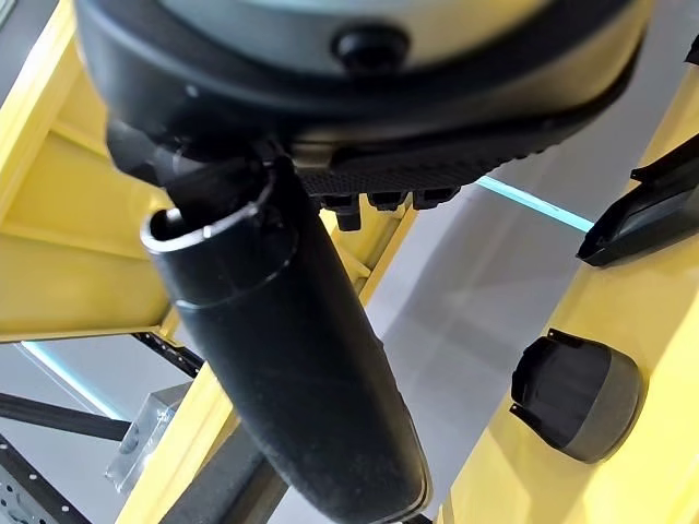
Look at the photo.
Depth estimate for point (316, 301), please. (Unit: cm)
Approximately 6.7 centimetres.
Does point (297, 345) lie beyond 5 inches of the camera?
No.
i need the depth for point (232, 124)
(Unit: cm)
Approximately 5.5 centimetres.
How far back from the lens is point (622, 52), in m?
Approximately 0.052 metres.
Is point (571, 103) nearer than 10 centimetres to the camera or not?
Yes.
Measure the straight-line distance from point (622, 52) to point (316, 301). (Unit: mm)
Approximately 67 millimetres.
